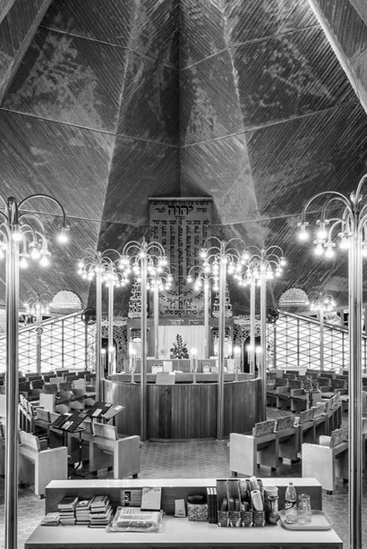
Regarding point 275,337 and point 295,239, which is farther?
point 275,337

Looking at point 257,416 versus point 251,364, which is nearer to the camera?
point 257,416

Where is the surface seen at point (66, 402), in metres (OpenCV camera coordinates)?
(-2.98, 3.26, 14.36)

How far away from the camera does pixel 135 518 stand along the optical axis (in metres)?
5.68

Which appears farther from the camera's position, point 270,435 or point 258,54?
point 258,54

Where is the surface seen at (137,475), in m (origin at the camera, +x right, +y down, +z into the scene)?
(-0.85, 3.68, 10.41)

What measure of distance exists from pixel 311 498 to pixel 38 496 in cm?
515

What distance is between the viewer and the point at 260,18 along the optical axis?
17.7 meters

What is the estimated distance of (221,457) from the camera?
1196cm

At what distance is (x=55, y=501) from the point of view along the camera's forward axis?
896cm

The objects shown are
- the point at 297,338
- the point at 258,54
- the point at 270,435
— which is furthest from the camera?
the point at 297,338

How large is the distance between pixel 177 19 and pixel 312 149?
22.7ft

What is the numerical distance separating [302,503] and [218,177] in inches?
712

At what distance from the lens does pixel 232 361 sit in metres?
22.9

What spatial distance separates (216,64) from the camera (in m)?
19.6

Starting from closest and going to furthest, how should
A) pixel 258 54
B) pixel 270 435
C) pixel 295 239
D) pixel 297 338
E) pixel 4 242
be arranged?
pixel 4 242
pixel 270 435
pixel 258 54
pixel 295 239
pixel 297 338

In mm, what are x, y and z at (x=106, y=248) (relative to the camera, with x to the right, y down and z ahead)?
(-3317, -1182, 24037)

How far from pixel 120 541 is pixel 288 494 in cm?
181

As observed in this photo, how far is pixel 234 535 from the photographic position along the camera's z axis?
5.37 metres

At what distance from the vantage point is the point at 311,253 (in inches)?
911

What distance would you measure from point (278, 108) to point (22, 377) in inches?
501

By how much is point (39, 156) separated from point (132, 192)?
432 cm

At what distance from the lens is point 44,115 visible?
19411 mm
